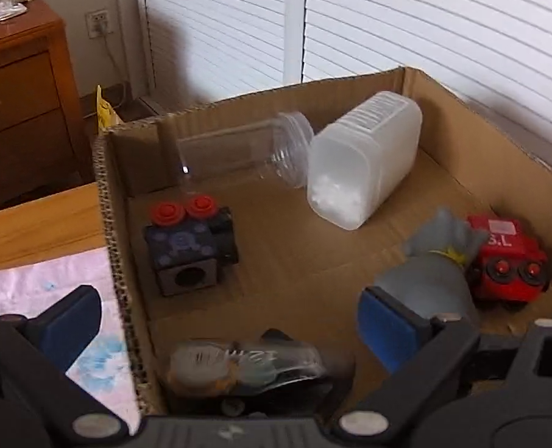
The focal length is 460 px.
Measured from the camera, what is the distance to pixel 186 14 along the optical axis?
106.8 cm

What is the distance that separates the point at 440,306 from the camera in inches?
8.02

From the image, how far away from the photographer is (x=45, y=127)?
958 millimetres

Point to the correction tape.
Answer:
(248, 370)

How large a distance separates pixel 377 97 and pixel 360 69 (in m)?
0.403

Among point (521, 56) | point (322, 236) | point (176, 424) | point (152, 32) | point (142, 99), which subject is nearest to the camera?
point (176, 424)

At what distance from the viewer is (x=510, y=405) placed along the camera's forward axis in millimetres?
64

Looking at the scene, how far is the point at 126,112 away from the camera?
1.440 metres

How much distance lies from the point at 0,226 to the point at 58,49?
72.4 cm

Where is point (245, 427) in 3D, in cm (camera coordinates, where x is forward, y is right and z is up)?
(6.2, -0.4, -3.0)

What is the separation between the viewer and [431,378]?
77 mm

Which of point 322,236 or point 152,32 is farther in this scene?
point 152,32

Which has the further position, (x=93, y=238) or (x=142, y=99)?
(x=142, y=99)

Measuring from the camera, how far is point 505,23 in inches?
17.47

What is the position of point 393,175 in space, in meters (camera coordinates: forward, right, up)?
(0.293, 0.078, 0.031)

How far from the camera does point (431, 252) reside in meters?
0.227

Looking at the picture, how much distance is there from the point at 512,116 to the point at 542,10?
0.141m

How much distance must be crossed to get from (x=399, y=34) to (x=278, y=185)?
0.384 meters
